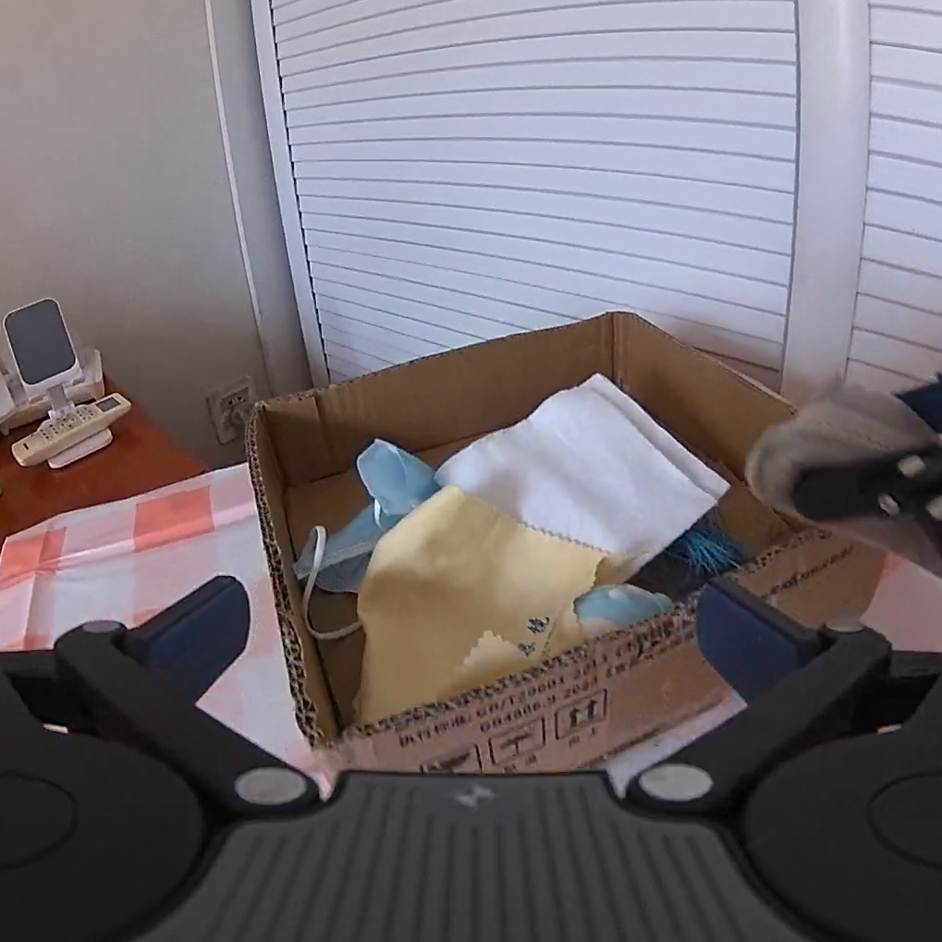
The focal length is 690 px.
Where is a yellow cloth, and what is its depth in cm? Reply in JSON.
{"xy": [458, 573], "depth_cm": 29.2}
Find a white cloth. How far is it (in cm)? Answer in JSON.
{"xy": [591, 472], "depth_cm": 32.8}
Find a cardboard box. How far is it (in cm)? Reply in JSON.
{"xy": [606, 694], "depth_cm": 22.4}
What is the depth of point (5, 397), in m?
0.665
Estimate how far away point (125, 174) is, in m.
0.814
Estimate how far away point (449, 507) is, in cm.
28.9
